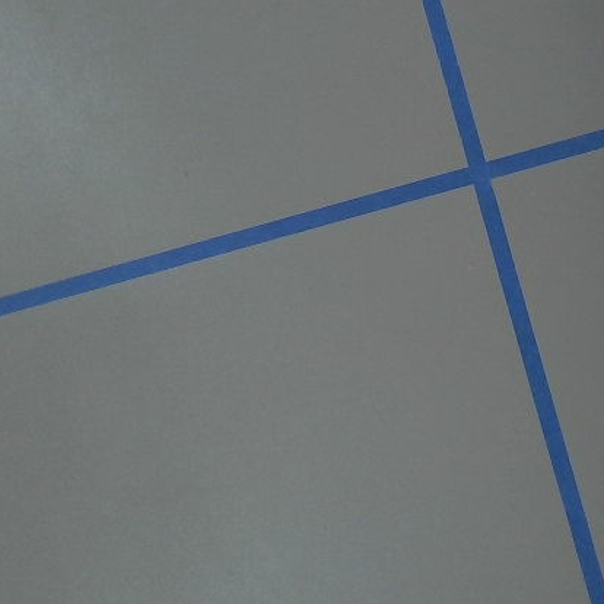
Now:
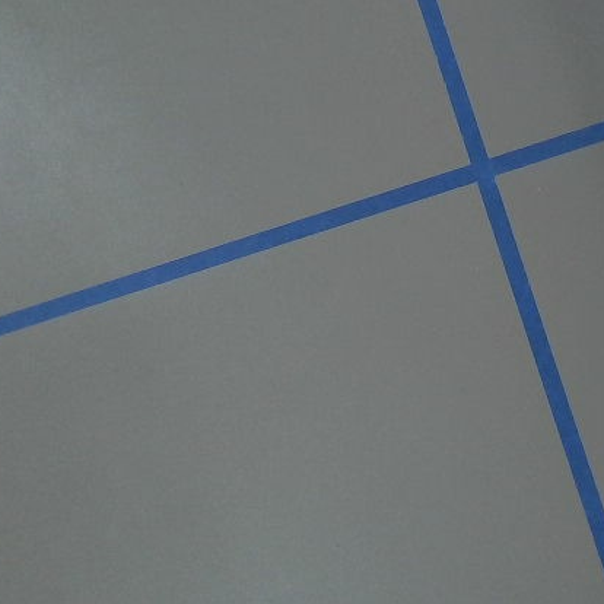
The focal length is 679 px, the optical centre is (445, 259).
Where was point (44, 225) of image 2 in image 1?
[49, 209]
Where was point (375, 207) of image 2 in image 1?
[373, 205]
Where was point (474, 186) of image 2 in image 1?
[471, 188]
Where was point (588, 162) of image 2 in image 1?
[583, 169]
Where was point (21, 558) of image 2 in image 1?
[19, 529]
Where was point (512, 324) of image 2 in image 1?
[502, 324]
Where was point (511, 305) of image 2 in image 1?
[501, 305]
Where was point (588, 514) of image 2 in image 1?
[567, 509]
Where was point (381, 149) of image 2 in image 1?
[381, 148]
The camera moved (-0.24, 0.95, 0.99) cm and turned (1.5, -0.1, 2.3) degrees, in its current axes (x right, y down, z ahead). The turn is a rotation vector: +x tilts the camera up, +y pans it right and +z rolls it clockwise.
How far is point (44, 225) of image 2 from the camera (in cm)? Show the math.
In image 1: (49, 209)
Lens distortion: small
Without the rotation = (49, 209) rotated by (-1.5, 0.1, -2.3) degrees = (50, 243)
Disparity in y = 243 − 225 = 18 px
Pixels from centre = 243 − 259 = -16 px
Depth = (focal length × move down − pixels from centre × move ahead) / disparity = (679 × 0.95 − (-16) × 0.99) / 18 = (645.05 − (-15.84)) / 18 = 660.89 / 18 = 36.7 cm
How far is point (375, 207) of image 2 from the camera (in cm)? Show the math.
In image 1: (373, 205)
Lens distortion: small
Without the rotation = (373, 205) rotated by (-1.5, 0.1, -2.3) degrees = (373, 226)
Disparity in y = 226 − 207 = 19 px
Pixels from centre = 226 − 259 = -33 px
Depth = (focal length × move down − pixels from centre × move ahead) / disparity = (679 × 0.95 − (-33) × 0.99) / 19 = (645.05 − (-32.67)) / 19 = 677.72 / 19 = 35.7 cm
